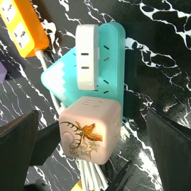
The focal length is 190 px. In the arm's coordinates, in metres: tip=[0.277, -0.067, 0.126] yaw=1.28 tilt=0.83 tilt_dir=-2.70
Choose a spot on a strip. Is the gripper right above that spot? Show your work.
Strip: at (111, 67)
Going straight down, the gripper lands at: (146, 82)
Error right in the image ≈ -0.028 m
Error up in the image ≈ 0.022 m
Image right, in the arm's axes = (cos(yaw), sin(yaw)) = (cos(1.28), sin(1.28)) = (0.287, 0.958)
Image up, in the arm's axes = (-sin(yaw), cos(yaw)) = (-0.958, 0.287)
Move = error right · image right + error up · image up = -0.028 · (0.287, 0.958) + 0.022 · (-0.958, 0.287) = (-0.029, -0.021) m
Goal = tip + move = (0.277, -0.067) + (-0.029, -0.021) = (0.248, -0.088) m
Distance to move = √((-0.029)² + (-0.021)²) = 0.036 m
Lined up (within 0.02 m)? 0.036 ≥ 0.02, so no
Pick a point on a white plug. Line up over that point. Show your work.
White plug: at (86, 57)
Going straight down, the gripper lands at: (146, 82)
Error right in the image ≈ -0.026 m
Error up in the image ≈ 0.038 m
Image right, in the arm's axes = (cos(yaw), sin(yaw)) = (cos(1.28), sin(1.28)) = (0.287, 0.958)
Image up, in the arm's axes = (-sin(yaw), cos(yaw)) = (-0.958, 0.287)
Move = error right · image right + error up · image up = -0.026 · (0.287, 0.958) + 0.038 · (-0.958, 0.287) = (-0.044, -0.014) m
Goal = tip + move = (0.277, -0.067) + (-0.044, -0.014) = (0.233, -0.081) m
Distance to move = √((-0.044)² + (-0.014)²) = 0.046 m
Lined up already (within 0.02 m)? 0.046 ≥ 0.02, so no
